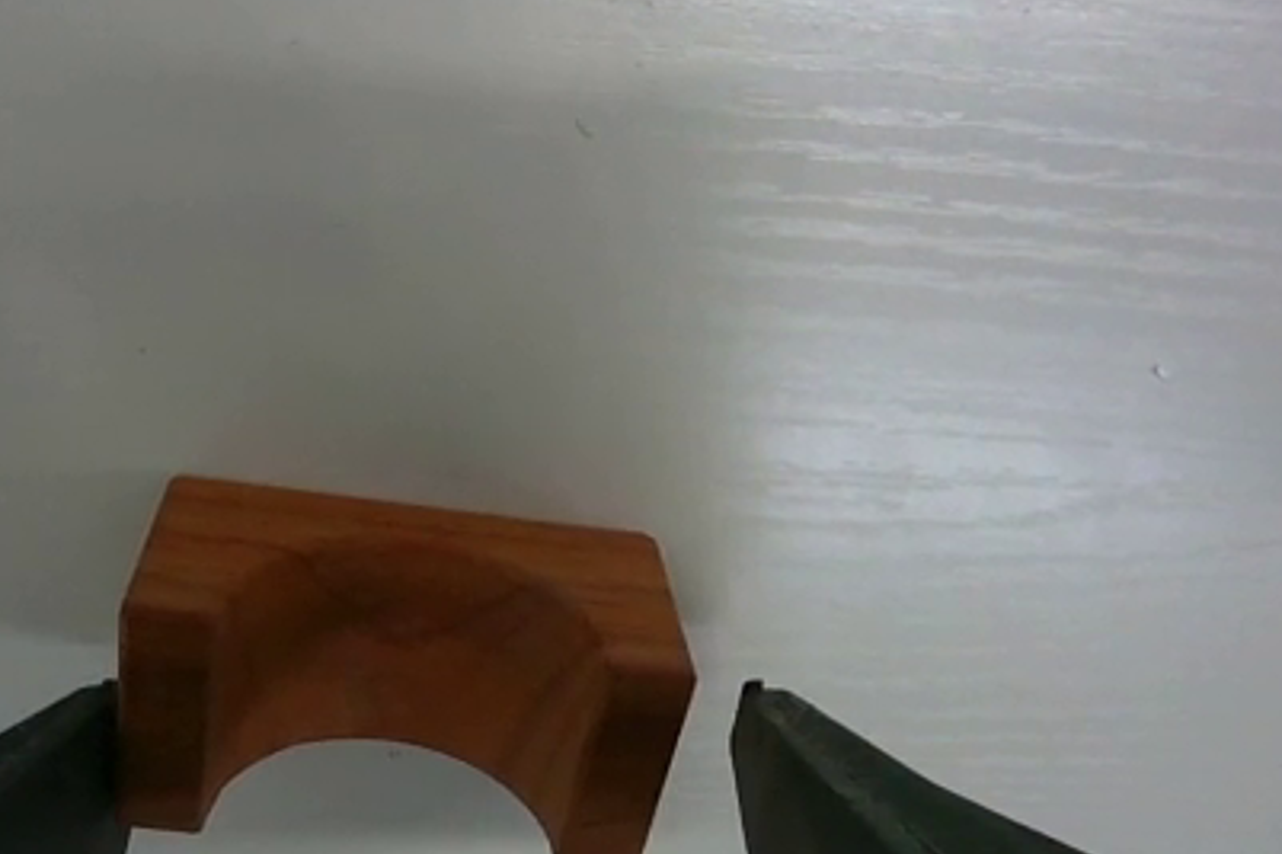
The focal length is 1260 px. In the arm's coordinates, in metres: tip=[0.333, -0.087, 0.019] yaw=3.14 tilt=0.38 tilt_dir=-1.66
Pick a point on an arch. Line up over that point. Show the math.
Arch: at (292, 618)
Where the gripper would land: (429, 712)
Error right in the picture: about -0.014 m
Error up in the picture: about 0.015 m
Picture right, in the arm's axes = (cos(yaw), sin(yaw)) = (cos(3.14), sin(3.14)) = (-1.000, 0.002)
Picture up, in the arm's axes = (-sin(yaw), cos(yaw)) = (-0.002, -1.000)
Move = error right * picture right + error up * picture up = -0.014 * (-1.000, 0.002) + 0.015 * (-0.002, -1.000) = (0.014, -0.015) m
Goal = tip + move = (0.333, -0.087) + (0.014, -0.015) = (0.347, -0.102) m
Length of the move = sqrt(0.014^2 + (-0.015)^2) = 0.021 m
Lined up before the move (within 0.02 m)? 0.021 >= 0.02, so no
